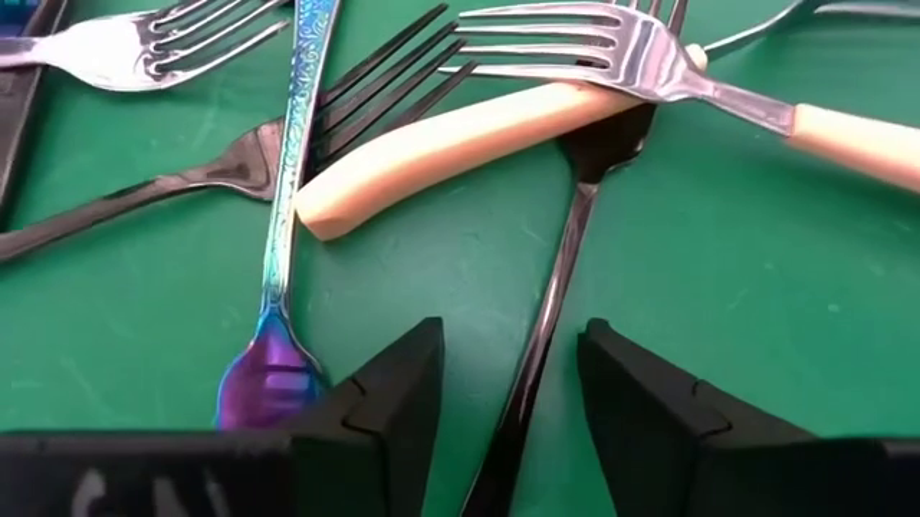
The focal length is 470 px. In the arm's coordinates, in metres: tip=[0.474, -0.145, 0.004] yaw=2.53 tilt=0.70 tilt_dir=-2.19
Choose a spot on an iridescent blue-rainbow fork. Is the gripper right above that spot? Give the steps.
Iridescent blue-rainbow fork: at (289, 188)
Where the gripper would land: (508, 340)
Gap right in the image ≈ -0.053 m
Gap up in the image ≈ 0.036 m
Image right, in the arm's axes = (cos(yaw), sin(yaw)) = (cos(2.53), sin(2.53)) = (-0.819, 0.574)
Image up, in the arm's axes = (-sin(yaw), cos(yaw)) = (-0.574, -0.819)
Move = gap right × image right + gap up × image up = -0.053 × (-0.819, 0.574) + 0.036 × (-0.574, -0.819) = (0.023, -0.060) m
Goal = tip + move = (0.474, -0.145) + (0.023, -0.060) = (0.497, -0.205) m
Length of the move = √(0.023² + (-0.060)²) = 0.064 m
Lined up (within 0.02 m)? 0.064 ≥ 0.02, so no
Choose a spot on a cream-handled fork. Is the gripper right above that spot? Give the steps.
Cream-handled fork: at (475, 131)
Where the gripper would land: (508, 340)
Gap right in the image ≈ -0.009 m
Gap up in the image ≈ 0.045 m
Image right, in the arm's axes = (cos(yaw), sin(yaw)) = (cos(2.53), sin(2.53)) = (-0.819, 0.574)
Image up, in the arm's axes = (-sin(yaw), cos(yaw)) = (-0.574, -0.819)
Move = gap right × image right + gap up × image up = -0.009 × (-0.819, 0.574) + 0.045 × (-0.574, -0.819) = (-0.018, -0.042) m
Goal = tip + move = (0.474, -0.145) + (-0.018, -0.042) = (0.456, -0.187) m
Length of the move = √((-0.018)² + (-0.042)²) = 0.046 m
Lined up (within 0.02 m)? 0.046 ≥ 0.02, so no
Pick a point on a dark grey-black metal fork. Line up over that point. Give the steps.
Dark grey-black metal fork: at (554, 303)
Where the gripper would land: (508, 340)
Gap right in the image ≈ 0.011 m
Gap up in the image ≈ 0.009 m
Image right, in the arm's axes = (cos(yaw), sin(yaw)) = (cos(2.53), sin(2.53)) = (-0.819, 0.574)
Image up, in the arm's axes = (-sin(yaw), cos(yaw)) = (-0.574, -0.819)
Move = gap right × image right + gap up × image up = 0.011 × (-0.819, 0.574) + 0.009 × (-0.574, -0.819) = (-0.014, -0.001) m
Goal = tip + move = (0.474, -0.145) + (-0.014, -0.001) = (0.460, -0.146) m
Length of the move = √((-0.014)² + (-0.001)²) = 0.014 m
Lined up before the move (within 0.02 m)? 0.014 < 0.02, so yes
